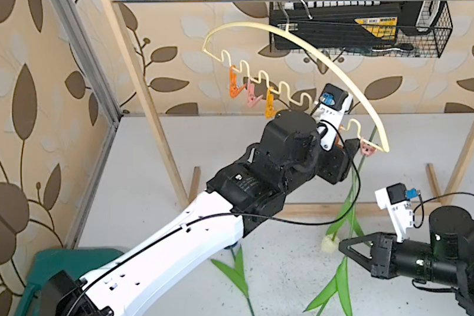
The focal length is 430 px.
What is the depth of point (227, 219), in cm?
51.1
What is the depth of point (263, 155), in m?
0.564
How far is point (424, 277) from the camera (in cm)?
64.6
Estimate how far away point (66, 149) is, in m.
1.028
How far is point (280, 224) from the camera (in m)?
0.523
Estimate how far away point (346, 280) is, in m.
0.725
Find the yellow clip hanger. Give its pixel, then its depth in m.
(238, 72), 0.796 m
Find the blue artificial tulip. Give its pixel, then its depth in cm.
(236, 271), 92.5 cm
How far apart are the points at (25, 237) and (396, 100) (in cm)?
95.5
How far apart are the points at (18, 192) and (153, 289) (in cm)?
58.1
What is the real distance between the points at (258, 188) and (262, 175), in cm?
3.6
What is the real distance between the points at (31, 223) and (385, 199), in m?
0.726
